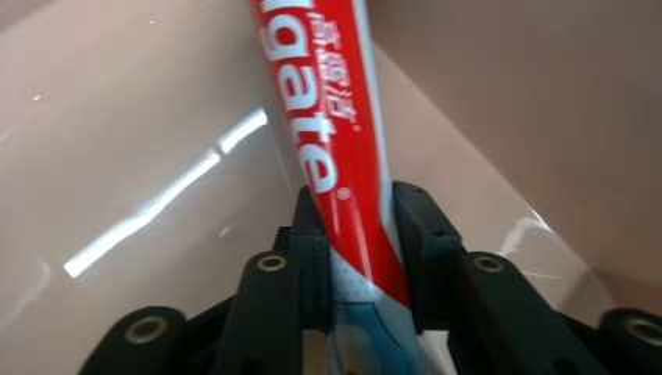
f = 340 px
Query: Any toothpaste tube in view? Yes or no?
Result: yes
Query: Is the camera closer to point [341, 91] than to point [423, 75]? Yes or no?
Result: yes
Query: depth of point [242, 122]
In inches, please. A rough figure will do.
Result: about 5 inches
